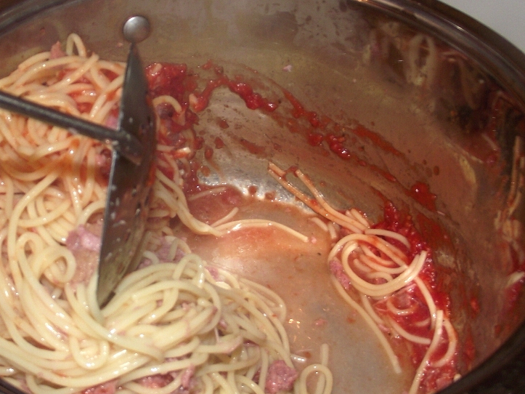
[request] What's the range from the camera to the point at column 293, row 215?
A: 25.4 centimetres B: 54.5 centimetres
[reply] B
[request] What distance is the spatula blade from the camera at?
A: 10.3 centimetres B: 39.5 centimetres C: 20.2 centimetres D: 77.2 centimetres
[reply] B
[request] When you look at this picture and think about how far things are from the camera, which would you say is nearer, the point at column 433, row 110 or the point at column 520, row 365?
A: the point at column 520, row 365 B: the point at column 433, row 110
[reply] A
